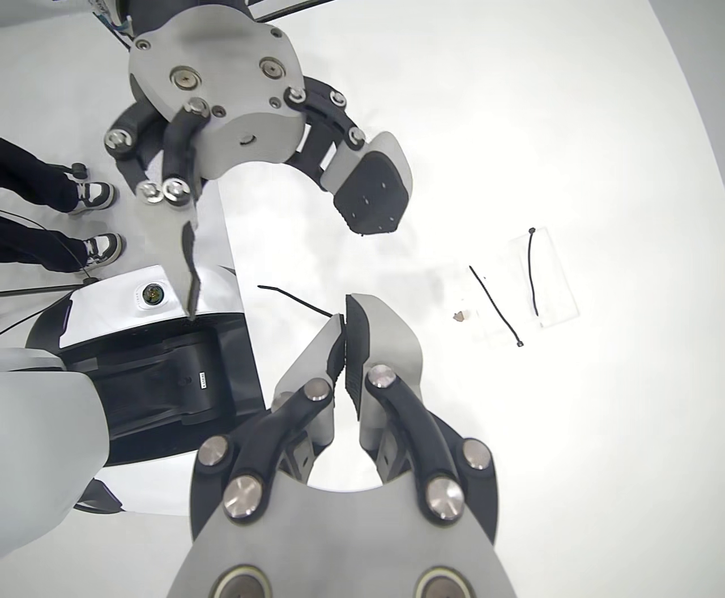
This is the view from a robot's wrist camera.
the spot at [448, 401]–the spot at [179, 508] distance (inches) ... 32
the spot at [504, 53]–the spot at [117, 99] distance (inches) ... 50
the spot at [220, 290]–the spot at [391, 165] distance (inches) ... 22
